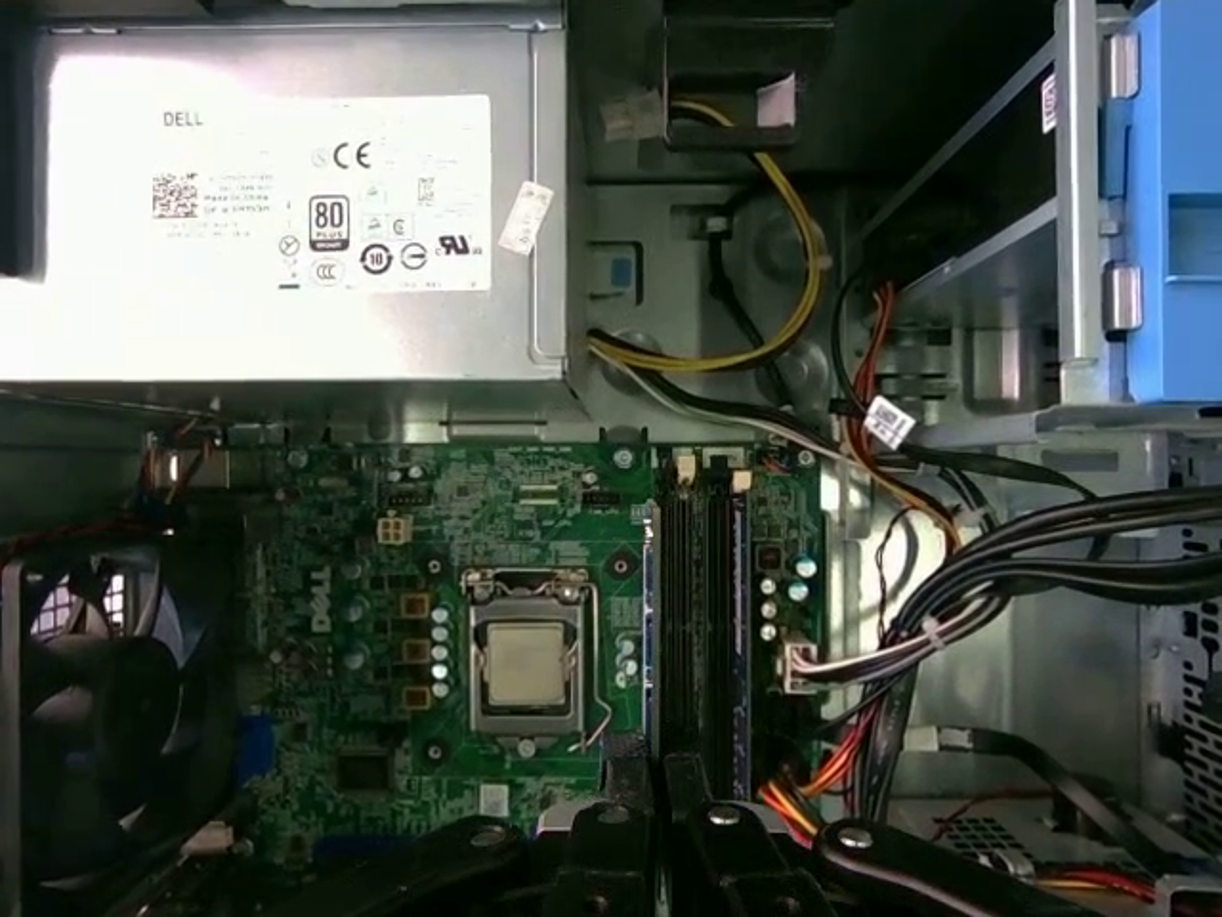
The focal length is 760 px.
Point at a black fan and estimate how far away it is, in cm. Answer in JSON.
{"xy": [128, 711], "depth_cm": 20.2}
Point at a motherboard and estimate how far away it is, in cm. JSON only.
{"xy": [461, 606], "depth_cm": 30.2}
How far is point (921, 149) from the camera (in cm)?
26.0
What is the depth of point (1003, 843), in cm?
27.2
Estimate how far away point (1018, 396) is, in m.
0.31
